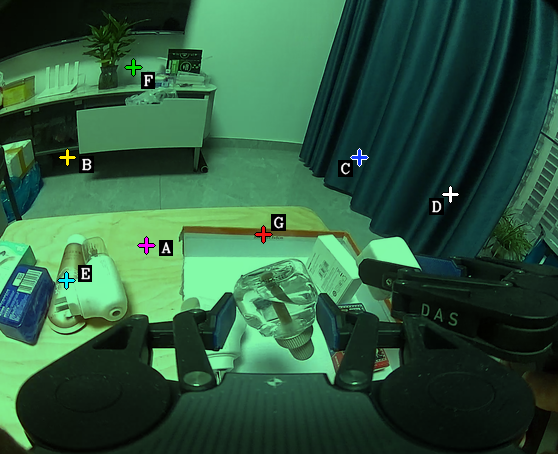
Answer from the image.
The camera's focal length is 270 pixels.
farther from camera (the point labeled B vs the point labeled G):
point labeled B
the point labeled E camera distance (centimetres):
21.7
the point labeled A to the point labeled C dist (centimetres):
131.7
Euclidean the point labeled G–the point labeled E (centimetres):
24.8
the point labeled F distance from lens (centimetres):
115.5
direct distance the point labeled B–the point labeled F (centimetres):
67.3
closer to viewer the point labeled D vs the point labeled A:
point labeled A
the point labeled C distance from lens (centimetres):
140.6
